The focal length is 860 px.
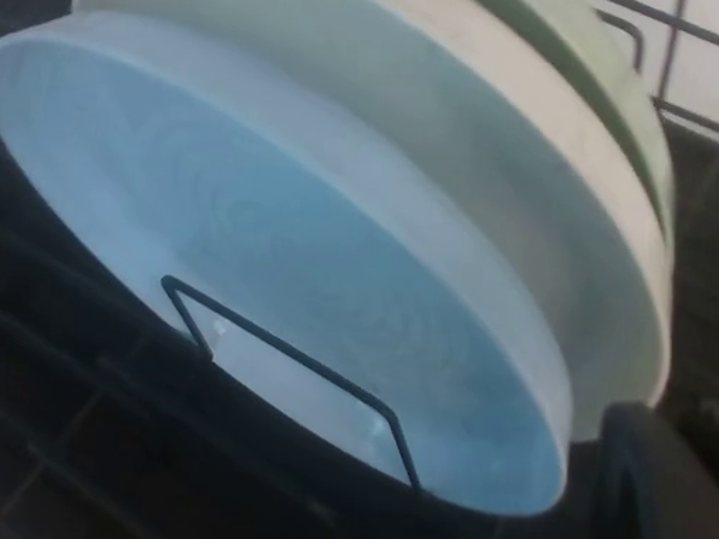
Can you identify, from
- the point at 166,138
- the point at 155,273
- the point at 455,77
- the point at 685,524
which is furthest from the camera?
the point at 155,273

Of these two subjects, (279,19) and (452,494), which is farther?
(452,494)

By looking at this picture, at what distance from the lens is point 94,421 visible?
13.30 inches

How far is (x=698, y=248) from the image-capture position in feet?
1.125

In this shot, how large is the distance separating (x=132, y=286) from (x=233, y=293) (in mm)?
46

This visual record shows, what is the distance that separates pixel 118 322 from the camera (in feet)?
1.169

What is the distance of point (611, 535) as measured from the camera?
109mm

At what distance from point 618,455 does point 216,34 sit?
120 millimetres

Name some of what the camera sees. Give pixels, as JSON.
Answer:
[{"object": "blue plate", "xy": [276, 262]}]

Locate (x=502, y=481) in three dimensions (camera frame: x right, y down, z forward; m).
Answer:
(0.041, 0.060, 0.244)

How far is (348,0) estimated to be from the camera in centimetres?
16.3

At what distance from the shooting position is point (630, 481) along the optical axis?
3.91 inches

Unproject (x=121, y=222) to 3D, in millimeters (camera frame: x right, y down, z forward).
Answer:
(-80, -16, 286)

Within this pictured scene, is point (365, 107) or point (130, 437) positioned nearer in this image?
point (365, 107)

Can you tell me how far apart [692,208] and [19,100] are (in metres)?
0.255

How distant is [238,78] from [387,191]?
0.037m

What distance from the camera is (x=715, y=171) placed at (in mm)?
356

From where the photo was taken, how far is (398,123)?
175 mm
